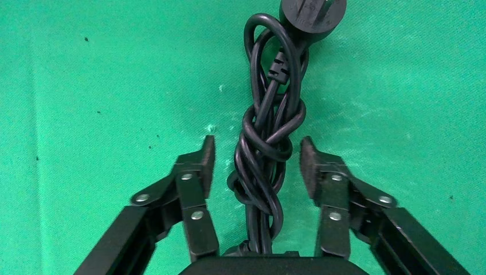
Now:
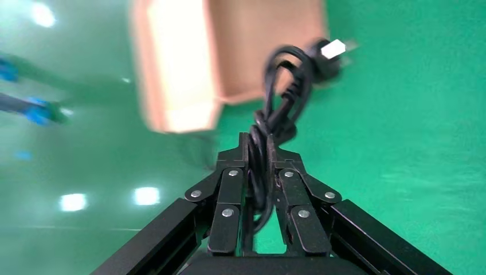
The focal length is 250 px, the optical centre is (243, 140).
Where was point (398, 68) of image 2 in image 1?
out of view
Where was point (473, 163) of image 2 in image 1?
[344, 117]
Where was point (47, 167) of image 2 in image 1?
out of view
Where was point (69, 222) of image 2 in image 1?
out of view
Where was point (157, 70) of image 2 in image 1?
out of view
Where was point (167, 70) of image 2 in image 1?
out of view
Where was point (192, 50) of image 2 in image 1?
out of view
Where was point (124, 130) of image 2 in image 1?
out of view
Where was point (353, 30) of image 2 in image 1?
out of view
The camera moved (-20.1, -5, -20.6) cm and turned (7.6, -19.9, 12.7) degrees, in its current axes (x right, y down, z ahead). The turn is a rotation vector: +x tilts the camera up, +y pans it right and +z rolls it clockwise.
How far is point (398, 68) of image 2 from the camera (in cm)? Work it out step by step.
In image 1: out of view, so can't triangulate
Depth ≈ 37.9 cm
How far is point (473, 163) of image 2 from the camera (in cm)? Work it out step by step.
In image 1: (344, 117)
Lens distortion: small
With the camera's turn undone = (344, 117) rotated by (-7.6, 19.9, -12.7) degrees = (458, 111)
Disparity in y = 111 - 163 = -52 px
Pixels from centre = 111 - 140 = -29 px
Depth = (focal length * move down - pixels from centre * move ahead) / disparity = (250 * (-5) - (-29) * (-20.6)) / (-52) = (-1250 - 597.4) / (-52) = -1847.4 / (-52) = 35.5 cm
